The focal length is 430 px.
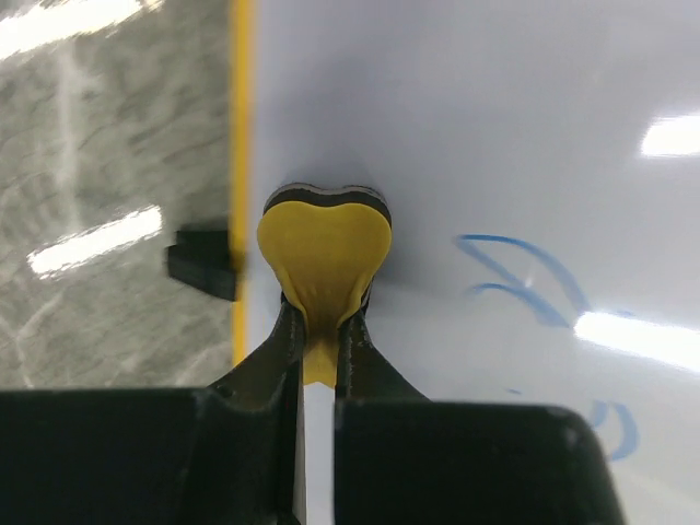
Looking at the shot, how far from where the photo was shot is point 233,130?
162mm

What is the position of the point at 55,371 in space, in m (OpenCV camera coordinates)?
(-0.132, 0.048, 0.191)

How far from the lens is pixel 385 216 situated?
12.1 centimetres

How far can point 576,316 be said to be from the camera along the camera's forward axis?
0.466 feet

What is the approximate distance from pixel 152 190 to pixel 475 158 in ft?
0.390

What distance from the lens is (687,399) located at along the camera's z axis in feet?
0.460

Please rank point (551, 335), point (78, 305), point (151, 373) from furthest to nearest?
point (151, 373) > point (78, 305) > point (551, 335)

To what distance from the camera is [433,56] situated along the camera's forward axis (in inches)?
4.56

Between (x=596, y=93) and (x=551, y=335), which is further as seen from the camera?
(x=551, y=335)

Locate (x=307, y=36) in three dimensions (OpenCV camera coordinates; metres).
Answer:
(-0.011, -0.064, 0.119)

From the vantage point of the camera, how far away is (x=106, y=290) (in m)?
0.179

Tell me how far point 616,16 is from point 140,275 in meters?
0.185

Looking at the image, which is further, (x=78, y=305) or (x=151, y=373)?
(x=151, y=373)

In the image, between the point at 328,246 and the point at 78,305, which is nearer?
the point at 328,246

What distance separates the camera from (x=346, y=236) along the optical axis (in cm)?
12.1

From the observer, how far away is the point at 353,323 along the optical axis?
12.3 centimetres

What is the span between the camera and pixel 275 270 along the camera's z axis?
127 millimetres

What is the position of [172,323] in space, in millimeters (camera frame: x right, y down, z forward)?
(-81, 27, 197)

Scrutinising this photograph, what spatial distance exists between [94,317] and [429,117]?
0.525 feet

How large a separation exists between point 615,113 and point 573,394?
0.312 ft

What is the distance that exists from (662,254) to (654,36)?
0.200 ft

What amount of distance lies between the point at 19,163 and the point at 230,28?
8.6cm

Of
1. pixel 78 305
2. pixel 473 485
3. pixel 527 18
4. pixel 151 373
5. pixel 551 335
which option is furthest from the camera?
pixel 151 373
